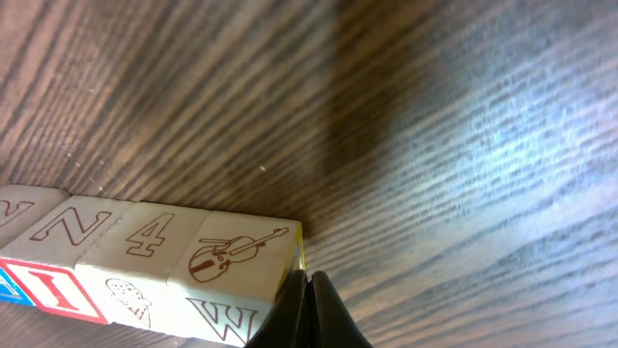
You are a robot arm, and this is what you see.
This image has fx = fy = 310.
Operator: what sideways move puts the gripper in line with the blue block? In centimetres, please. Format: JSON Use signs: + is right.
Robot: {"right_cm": -10.1}
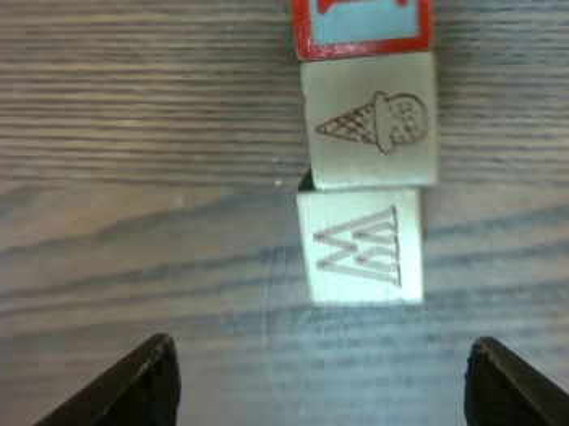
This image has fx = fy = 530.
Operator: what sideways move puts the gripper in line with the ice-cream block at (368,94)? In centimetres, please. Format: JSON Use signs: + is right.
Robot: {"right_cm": 1.1}
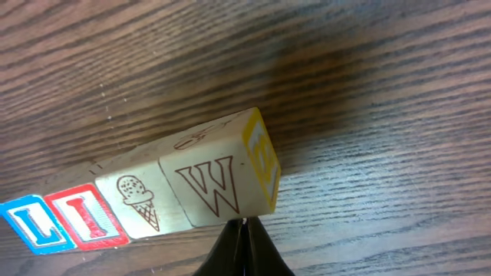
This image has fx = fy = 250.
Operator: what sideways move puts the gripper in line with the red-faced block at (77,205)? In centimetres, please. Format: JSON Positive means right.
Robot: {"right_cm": -6.5}
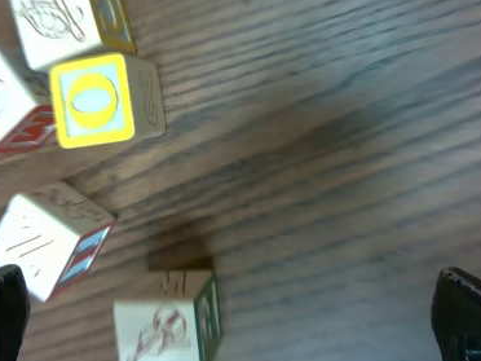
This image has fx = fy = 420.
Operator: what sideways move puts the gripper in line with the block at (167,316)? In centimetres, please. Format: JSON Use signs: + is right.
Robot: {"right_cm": -2.1}
